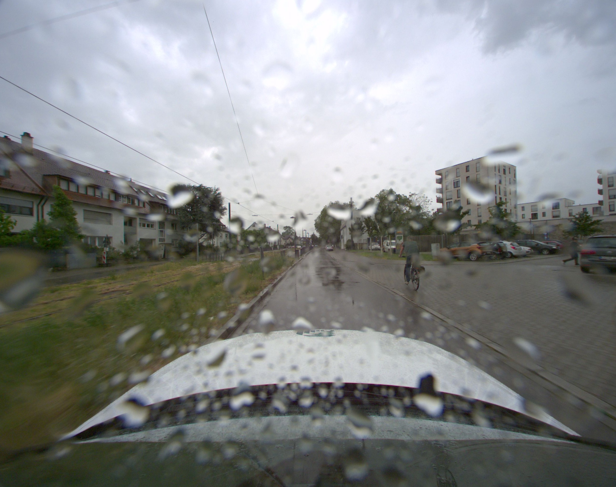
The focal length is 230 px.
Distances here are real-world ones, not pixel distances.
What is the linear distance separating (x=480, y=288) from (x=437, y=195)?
69991mm

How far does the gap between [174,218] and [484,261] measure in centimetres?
4287

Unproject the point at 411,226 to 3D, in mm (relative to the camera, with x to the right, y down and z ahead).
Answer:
(21278, -3410, 49507)

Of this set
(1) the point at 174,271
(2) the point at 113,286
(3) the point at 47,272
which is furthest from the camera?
(3) the point at 47,272

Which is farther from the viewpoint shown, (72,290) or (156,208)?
(156,208)

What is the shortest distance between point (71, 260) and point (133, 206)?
1508cm

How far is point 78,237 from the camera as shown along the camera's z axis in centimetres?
1979

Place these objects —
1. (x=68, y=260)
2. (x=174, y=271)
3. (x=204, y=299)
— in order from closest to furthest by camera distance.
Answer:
(x=204, y=299), (x=174, y=271), (x=68, y=260)

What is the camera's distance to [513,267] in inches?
468

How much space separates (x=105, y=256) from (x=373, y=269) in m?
23.6

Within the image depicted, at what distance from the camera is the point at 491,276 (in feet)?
29.6

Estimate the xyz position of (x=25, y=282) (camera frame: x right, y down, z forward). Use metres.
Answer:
(-16.01, 2.23, 12.88)

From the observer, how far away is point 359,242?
163 feet

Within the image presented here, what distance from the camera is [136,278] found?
496 inches

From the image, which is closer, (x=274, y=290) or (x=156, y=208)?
(x=274, y=290)

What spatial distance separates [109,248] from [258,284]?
933 inches

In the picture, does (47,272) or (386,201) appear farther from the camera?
(386,201)

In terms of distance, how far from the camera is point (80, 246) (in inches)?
764

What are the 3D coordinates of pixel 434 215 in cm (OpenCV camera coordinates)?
(2335, -509, 4401)

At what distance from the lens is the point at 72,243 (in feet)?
63.4

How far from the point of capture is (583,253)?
9808 mm

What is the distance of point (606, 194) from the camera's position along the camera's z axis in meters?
54.2

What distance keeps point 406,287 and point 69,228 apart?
26.2 metres
